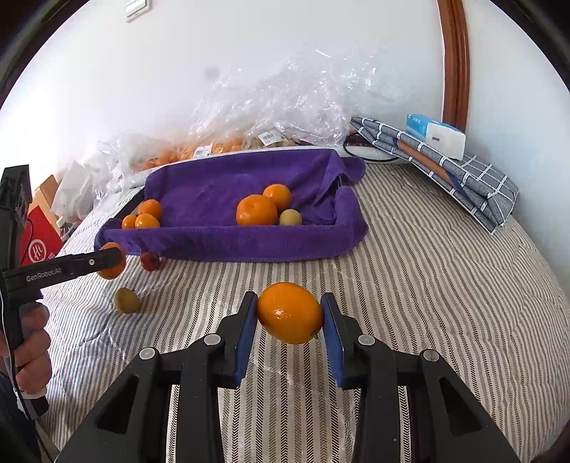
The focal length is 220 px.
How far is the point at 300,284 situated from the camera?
0.615 ft

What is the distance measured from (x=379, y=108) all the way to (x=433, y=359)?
14.67 inches

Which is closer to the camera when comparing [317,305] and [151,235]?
[317,305]

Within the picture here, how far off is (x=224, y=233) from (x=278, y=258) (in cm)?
5.5

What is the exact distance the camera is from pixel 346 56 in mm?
262

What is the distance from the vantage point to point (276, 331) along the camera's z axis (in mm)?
103

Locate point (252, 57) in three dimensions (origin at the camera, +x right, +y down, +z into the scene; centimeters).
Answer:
(-8.4, -41.9, 36.6)

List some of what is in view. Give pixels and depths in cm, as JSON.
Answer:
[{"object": "striped bed", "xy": [445, 285], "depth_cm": 16.4}, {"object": "oval orange", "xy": [290, 312], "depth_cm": 10.2}, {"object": "small red fruit", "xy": [149, 261], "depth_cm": 20.8}]

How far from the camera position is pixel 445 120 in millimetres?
421

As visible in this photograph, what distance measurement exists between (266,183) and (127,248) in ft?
0.718

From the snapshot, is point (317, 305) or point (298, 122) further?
point (298, 122)

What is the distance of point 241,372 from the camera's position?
0.071 m

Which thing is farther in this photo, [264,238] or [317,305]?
[264,238]

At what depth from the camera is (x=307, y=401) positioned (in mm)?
114

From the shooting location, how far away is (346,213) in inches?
8.05

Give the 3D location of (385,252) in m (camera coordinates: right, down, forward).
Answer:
(0.097, 0.011, 0.204)

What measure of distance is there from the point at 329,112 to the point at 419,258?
0.298 metres

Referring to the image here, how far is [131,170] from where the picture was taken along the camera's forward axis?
14.98 inches
